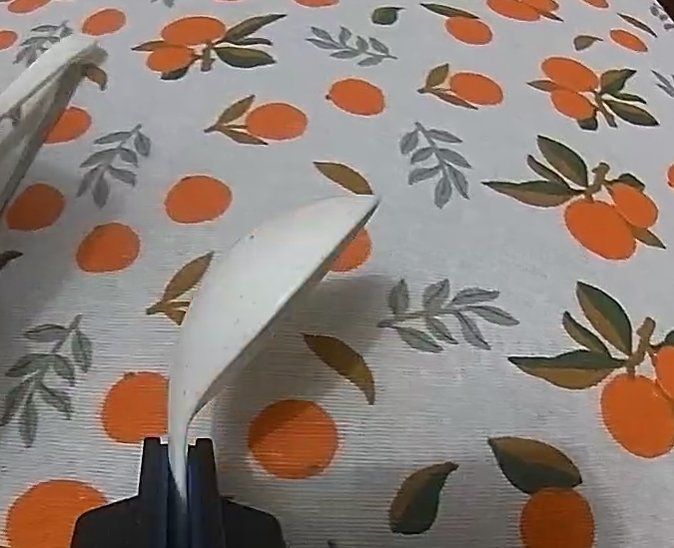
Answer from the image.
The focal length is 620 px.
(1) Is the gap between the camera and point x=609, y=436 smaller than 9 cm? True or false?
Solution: False
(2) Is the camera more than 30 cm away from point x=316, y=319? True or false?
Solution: False
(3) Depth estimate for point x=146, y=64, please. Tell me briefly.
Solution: In this image, the depth of point x=146, y=64 is roughly 23.1 cm.
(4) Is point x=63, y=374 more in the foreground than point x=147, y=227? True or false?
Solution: True
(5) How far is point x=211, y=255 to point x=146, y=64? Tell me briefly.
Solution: The distance separating point x=211, y=255 and point x=146, y=64 is roughly 10.4 cm.
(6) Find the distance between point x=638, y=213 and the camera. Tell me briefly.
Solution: The distance from the camera to point x=638, y=213 is 20.1 cm.
